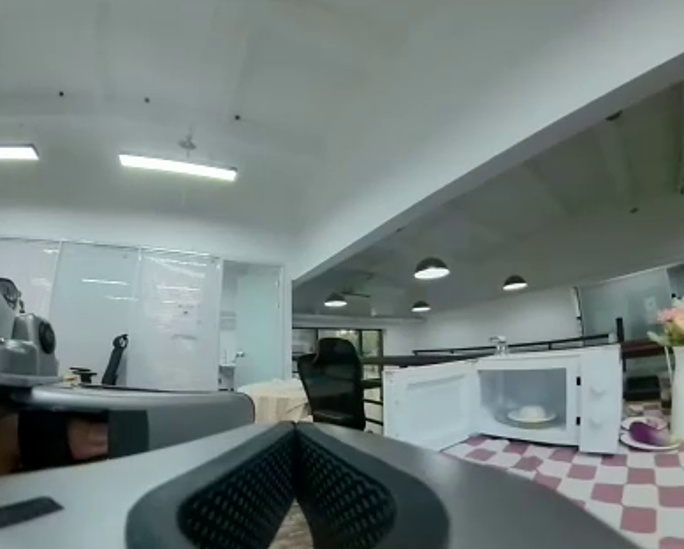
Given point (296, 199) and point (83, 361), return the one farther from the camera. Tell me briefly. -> Point (296, 199) lies farther out.
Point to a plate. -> (531, 416)
